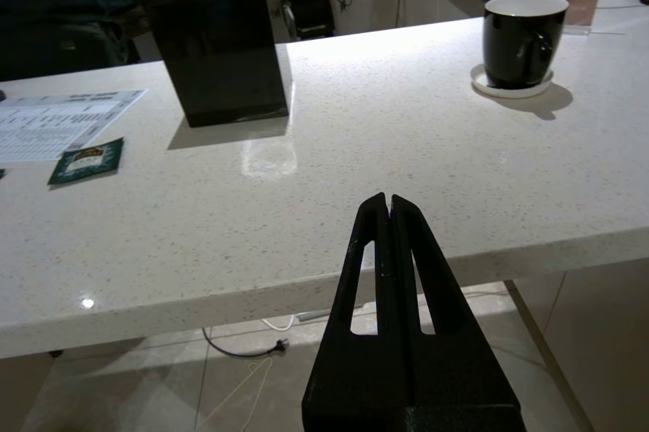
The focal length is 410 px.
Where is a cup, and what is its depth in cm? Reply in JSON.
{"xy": [523, 22], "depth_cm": 44.7}
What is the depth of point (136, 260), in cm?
35.6
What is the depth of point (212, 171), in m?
0.452
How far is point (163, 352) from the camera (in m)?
1.290
